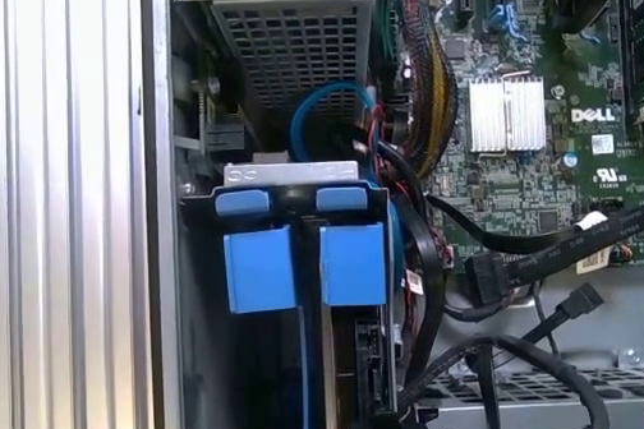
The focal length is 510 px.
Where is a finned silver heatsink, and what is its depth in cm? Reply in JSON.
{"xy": [506, 107], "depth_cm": 29.5}
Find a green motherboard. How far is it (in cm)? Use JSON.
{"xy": [599, 162], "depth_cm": 30.1}
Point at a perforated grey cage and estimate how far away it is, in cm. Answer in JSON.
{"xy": [297, 33], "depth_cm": 17.9}
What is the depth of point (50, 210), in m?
0.319
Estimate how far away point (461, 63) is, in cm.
30.2
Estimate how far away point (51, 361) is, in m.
0.316
